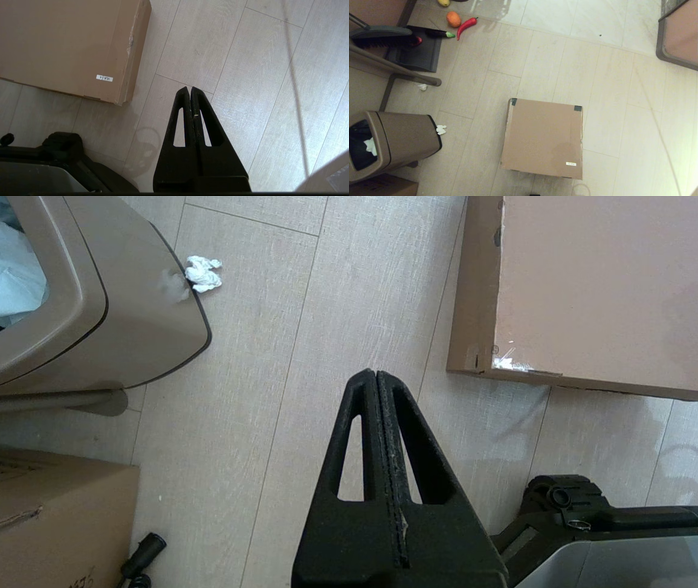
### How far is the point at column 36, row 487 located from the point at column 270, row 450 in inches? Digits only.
10.6

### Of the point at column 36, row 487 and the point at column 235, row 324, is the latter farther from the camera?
Yes

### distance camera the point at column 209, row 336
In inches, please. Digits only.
21.4

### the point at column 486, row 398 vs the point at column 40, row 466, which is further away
point at column 486, row 398

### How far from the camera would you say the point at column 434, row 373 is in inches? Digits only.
22.7

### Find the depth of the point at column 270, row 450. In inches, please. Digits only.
22.1

